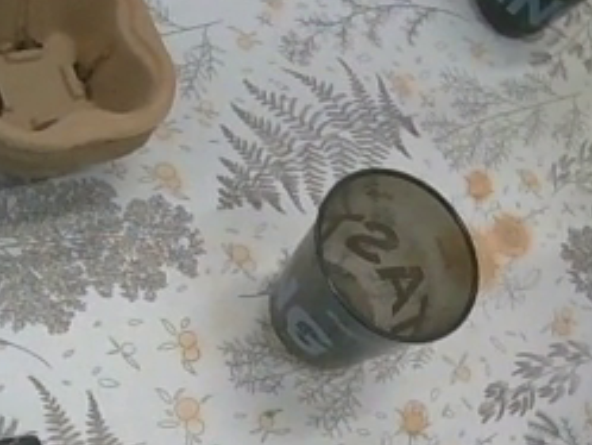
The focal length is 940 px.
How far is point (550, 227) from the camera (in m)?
0.626
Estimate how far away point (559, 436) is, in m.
0.572
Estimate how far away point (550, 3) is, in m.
0.621
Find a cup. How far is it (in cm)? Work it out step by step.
Location: (381, 279)
Opposite edges: (331, 368), (434, 191)
Apparent span = √((434 − 331)² + (368 − 191)²) = 205 px
Physical span ≈ 10.3 cm
Depth = focal length × physical span ÷ apparent span = 940 × 10.3 ÷ 205 = 47.2 cm
